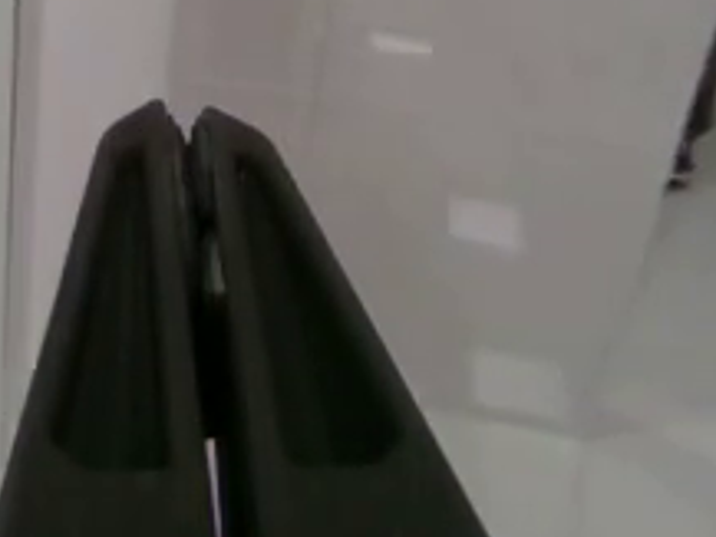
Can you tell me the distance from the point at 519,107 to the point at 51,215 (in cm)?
61.7

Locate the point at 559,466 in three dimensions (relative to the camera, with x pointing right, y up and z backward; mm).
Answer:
(212, -218, -1311)

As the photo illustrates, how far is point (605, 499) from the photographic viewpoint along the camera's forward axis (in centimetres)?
127.4

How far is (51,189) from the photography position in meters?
0.704

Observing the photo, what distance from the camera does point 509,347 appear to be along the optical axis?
1319 millimetres

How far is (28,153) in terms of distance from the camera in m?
0.661

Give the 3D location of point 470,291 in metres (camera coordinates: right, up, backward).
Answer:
(0.119, -0.025, -1.294)

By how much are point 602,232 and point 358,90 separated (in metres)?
0.300

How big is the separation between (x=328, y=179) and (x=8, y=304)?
0.580 meters

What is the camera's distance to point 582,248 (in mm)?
1255

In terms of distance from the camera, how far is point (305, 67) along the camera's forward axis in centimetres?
118.8

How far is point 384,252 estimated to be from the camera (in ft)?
4.211

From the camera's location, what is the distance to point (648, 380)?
1.495m

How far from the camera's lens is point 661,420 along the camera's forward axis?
1427 mm

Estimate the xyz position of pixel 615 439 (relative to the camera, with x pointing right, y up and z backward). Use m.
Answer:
(0.285, -0.195, -1.375)
